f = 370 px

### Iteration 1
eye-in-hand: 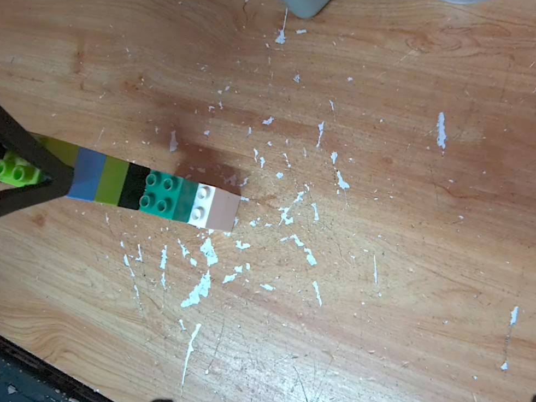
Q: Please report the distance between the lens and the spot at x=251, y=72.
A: Around 36 cm
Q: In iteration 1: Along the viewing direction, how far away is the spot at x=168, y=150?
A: Around 39 cm
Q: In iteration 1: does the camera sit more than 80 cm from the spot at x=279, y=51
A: No

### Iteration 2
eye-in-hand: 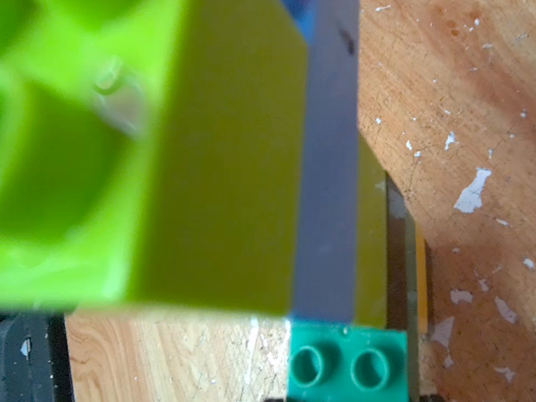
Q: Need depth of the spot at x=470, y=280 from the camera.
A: Around 13 cm
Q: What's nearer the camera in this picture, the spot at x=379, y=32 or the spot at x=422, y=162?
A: The spot at x=422, y=162
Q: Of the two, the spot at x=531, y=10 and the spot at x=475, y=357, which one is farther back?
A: The spot at x=531, y=10
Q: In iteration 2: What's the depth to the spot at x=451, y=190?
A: Around 14 cm
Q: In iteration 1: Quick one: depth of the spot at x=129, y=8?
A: Around 45 cm
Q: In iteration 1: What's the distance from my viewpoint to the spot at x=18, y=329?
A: Around 44 cm
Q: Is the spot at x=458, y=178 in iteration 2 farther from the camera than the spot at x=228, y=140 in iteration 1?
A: No
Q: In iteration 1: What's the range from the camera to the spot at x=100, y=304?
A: Around 40 cm
